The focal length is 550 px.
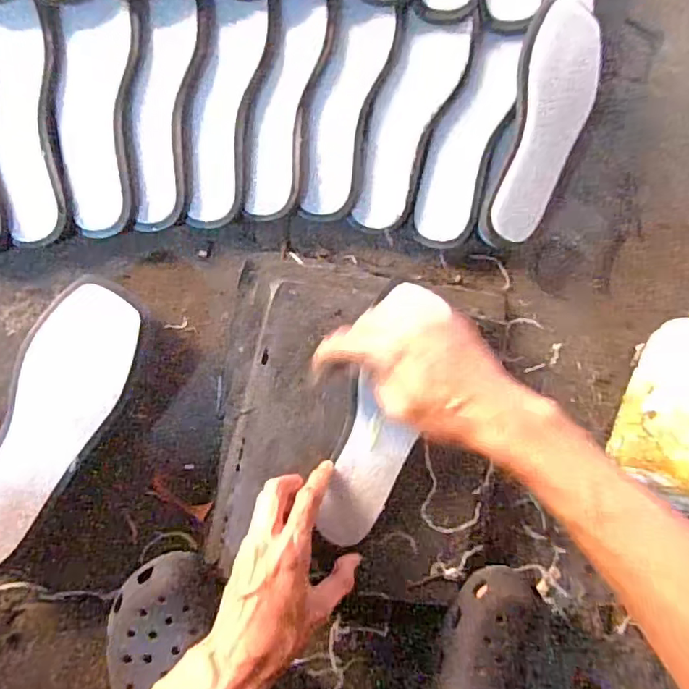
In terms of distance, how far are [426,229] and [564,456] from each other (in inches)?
11.70

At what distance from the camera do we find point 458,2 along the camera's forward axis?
0.556m

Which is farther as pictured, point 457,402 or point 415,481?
point 415,481

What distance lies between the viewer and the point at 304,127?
542 millimetres

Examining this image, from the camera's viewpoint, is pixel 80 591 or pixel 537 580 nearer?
pixel 80 591

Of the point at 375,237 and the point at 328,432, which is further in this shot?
the point at 375,237

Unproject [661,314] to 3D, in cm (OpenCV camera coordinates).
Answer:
(34.7, -3.4, 61.5)

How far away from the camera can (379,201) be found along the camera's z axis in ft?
1.860

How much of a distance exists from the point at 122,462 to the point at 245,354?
0.154 metres

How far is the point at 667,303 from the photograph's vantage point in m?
0.615

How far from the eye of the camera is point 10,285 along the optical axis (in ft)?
1.684

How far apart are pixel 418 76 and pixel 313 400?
351mm

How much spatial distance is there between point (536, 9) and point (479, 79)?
0.086 metres

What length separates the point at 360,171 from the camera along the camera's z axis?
1.831 feet

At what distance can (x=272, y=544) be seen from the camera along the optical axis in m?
0.427

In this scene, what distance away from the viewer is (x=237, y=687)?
38.6 cm

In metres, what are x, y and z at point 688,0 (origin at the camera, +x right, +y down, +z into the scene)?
(0.423, -0.425, 0.683)

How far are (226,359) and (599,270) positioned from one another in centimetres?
40.7

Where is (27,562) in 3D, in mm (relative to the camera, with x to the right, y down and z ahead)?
(-289, 198, 490)

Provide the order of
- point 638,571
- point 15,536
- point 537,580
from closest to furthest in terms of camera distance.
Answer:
point 638,571, point 15,536, point 537,580

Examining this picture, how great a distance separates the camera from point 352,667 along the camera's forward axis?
1.663ft

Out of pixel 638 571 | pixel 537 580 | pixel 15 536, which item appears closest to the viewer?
pixel 638 571

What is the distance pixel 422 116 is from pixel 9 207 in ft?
1.365
